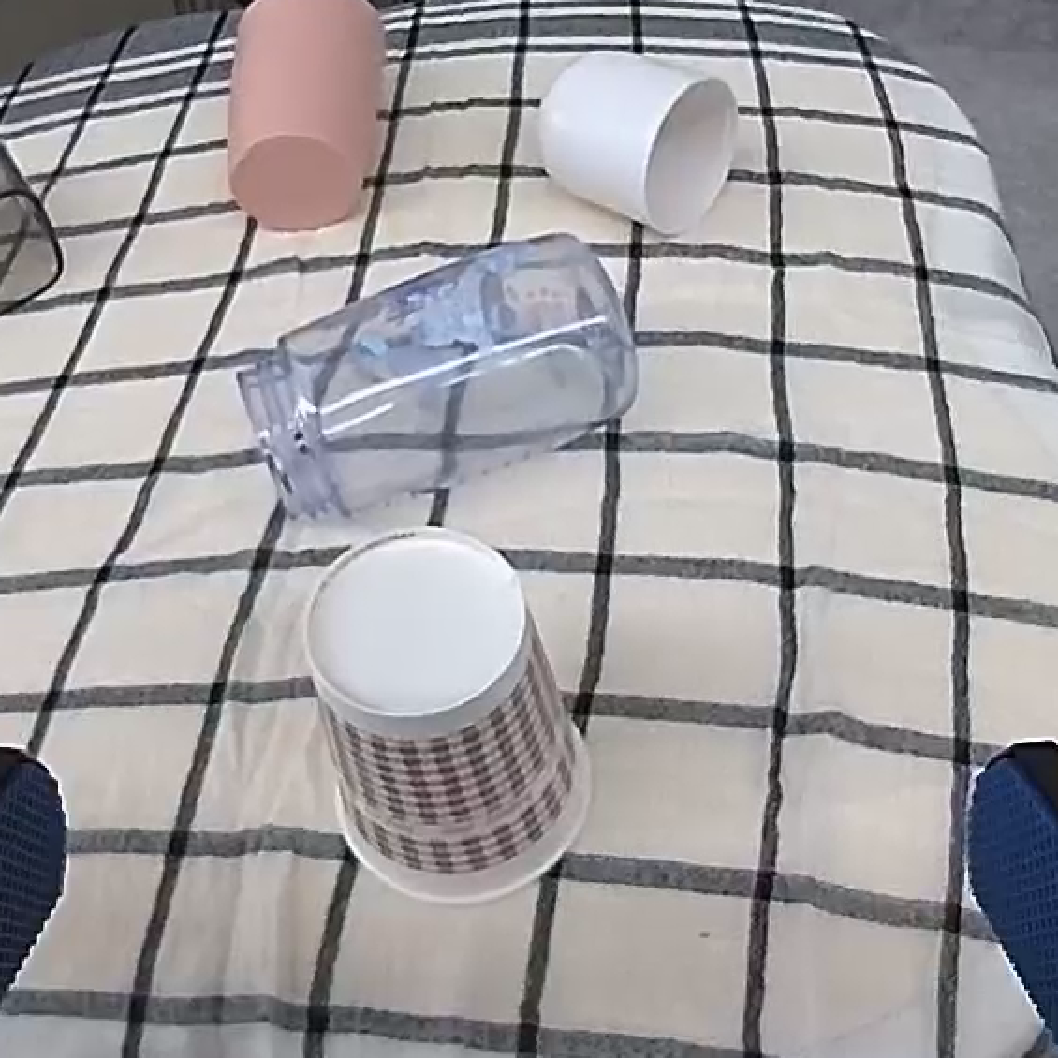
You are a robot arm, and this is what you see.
<question>Where in the image can you see the pink cup? (Use "NOT_FOUND" if it's out of view.)</question>
<answer>(298, 105)</answer>
<question>Measure the width of the patterned paper cup from the image. I need it in cm. (Use "NOT_FOUND" if it's out of view.)</question>
<answer>About 5.8 centimeters across.</answer>
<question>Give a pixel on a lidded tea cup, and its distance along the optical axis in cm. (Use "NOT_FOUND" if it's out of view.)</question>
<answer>NOT_FOUND</answer>
<question>Where in the image do you see a checked tablecloth, and how far from the camera (in cm)? (Use "NOT_FOUND" if it's out of view.)</question>
<answer>(688, 686), 34.8 centimeters</answer>
